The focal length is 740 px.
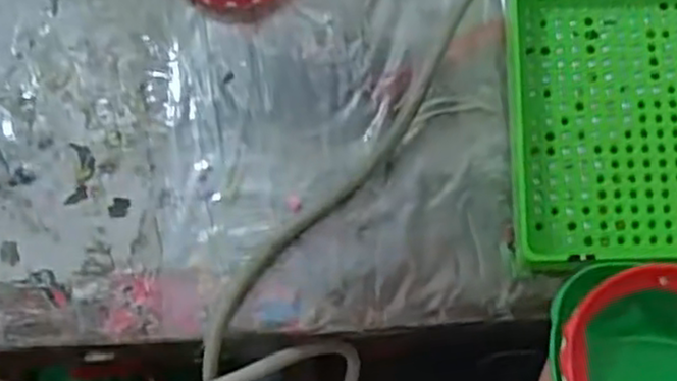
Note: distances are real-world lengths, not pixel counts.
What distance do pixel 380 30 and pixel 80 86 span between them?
0.148m

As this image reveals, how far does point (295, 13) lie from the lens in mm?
370

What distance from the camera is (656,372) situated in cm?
24.7

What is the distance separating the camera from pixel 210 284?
13.15 inches

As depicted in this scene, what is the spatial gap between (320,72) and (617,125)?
139 mm

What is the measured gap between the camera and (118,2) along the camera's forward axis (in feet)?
1.246

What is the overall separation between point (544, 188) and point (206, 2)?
0.617 ft

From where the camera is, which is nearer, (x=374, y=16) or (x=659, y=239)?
(x=659, y=239)

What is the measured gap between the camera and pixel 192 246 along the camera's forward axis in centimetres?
33.9

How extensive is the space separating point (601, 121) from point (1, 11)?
0.296m

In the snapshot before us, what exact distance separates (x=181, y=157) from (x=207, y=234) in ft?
0.133

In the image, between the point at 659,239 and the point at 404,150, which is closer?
the point at 659,239

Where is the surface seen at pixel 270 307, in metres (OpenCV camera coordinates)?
(-0.030, 0.054, 0.332)

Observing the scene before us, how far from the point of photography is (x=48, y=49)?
14.80 inches

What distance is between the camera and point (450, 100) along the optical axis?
35.0 centimetres

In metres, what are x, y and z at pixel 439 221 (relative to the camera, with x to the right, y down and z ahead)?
(0.047, 0.015, 0.334)

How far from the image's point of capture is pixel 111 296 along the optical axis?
0.337 meters

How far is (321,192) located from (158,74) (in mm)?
100

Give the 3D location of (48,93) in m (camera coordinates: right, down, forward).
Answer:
(-0.139, -0.046, 0.368)

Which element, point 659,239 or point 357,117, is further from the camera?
point 357,117

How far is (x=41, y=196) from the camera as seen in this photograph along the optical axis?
352 mm
